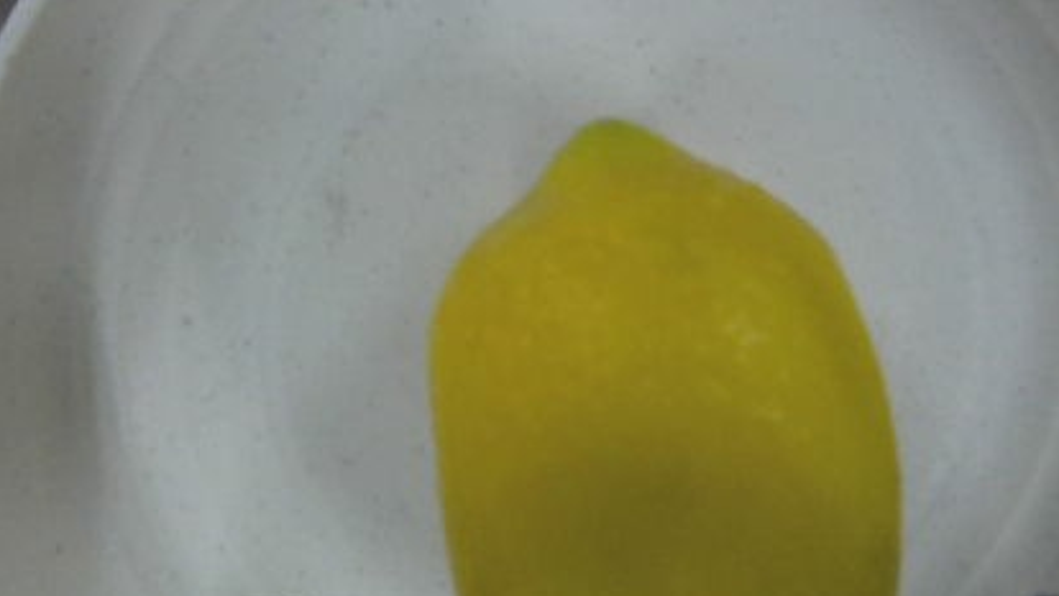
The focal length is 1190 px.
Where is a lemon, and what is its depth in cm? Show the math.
Location: (666, 451)
Opposite edges: (441, 495), (893, 438)
Apparent span = √((893 − 441)² + (495 − 438)²) = 456 px
Actual span ≈ 5.5 cm
Depth = focal length × actual span / apparent span = 1190 × 5.5 / 456 = 14.4 cm
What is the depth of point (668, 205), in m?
0.138
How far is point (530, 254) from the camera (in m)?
0.140
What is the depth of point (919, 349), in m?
0.195
